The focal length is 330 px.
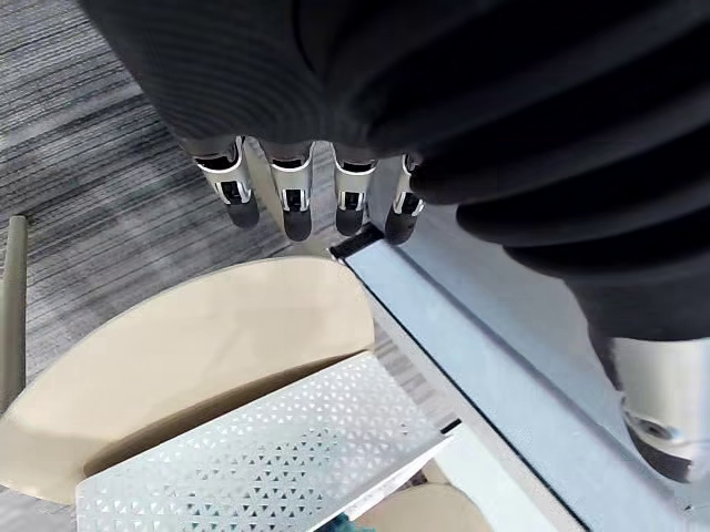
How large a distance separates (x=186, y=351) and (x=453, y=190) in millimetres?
296

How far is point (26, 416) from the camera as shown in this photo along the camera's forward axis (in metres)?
0.250

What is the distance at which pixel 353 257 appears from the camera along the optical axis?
893 mm

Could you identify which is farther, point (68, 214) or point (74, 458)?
point (68, 214)

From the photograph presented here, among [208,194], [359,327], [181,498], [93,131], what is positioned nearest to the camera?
[181,498]

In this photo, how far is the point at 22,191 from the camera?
515 millimetres

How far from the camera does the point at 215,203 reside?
68.5cm

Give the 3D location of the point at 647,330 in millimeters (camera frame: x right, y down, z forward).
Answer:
(60, 11, 70)

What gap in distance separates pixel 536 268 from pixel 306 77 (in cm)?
6.2

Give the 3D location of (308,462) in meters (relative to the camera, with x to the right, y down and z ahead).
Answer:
(-0.051, 0.176, 0.319)

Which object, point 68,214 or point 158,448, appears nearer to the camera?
point 158,448

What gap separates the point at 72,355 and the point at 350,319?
0.239 meters

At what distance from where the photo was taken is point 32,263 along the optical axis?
1.924 feet

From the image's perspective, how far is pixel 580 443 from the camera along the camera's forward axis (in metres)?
0.560

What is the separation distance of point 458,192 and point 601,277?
0.031 meters

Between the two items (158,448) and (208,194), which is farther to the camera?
(208,194)

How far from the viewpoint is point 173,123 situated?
3.15 inches

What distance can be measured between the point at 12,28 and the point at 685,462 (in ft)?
2.410

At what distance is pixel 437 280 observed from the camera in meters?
0.801

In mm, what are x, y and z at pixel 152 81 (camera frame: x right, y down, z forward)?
(-42, -39, 67)

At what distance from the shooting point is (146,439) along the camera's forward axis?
1.076 ft

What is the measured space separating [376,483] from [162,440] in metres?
0.218

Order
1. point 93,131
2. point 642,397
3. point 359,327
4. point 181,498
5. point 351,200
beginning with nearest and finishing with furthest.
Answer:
point 642,397 → point 351,200 → point 181,498 → point 359,327 → point 93,131
